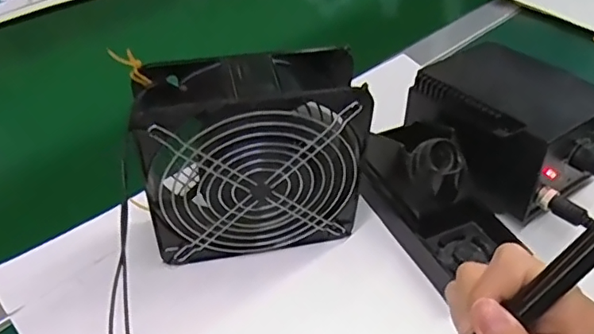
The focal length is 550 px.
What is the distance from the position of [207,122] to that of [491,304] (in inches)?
7.42

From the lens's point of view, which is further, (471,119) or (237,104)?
(471,119)

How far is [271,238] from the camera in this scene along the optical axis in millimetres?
413

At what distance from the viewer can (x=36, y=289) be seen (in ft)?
1.290

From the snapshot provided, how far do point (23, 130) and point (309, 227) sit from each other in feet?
3.023

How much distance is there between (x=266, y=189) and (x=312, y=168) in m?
0.036

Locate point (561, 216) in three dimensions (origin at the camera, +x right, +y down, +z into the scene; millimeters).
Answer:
(207, 39, 429)

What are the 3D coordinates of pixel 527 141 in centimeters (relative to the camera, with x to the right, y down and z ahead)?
(17.5, -2.0, 41.5)

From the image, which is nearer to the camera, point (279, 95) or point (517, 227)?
point (279, 95)

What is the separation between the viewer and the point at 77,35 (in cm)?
110.5

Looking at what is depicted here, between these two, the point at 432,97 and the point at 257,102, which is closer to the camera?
the point at 257,102

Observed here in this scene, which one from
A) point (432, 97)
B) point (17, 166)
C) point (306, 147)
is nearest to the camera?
point (306, 147)

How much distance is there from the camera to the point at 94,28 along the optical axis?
109.4 centimetres

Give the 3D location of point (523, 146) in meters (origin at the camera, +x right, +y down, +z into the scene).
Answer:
(0.174, -0.016, 0.420)

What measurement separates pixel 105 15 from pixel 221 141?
2.853 feet

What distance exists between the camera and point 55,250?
0.415m

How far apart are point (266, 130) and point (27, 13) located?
543 millimetres

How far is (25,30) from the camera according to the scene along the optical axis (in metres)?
1.084

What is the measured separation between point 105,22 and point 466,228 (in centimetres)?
91.1

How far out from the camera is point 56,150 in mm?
1160

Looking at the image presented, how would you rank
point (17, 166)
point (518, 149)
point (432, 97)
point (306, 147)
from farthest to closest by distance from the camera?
point (17, 166) > point (432, 97) > point (518, 149) > point (306, 147)

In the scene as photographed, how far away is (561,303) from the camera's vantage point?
0.842 ft

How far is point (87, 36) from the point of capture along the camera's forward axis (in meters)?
1.104
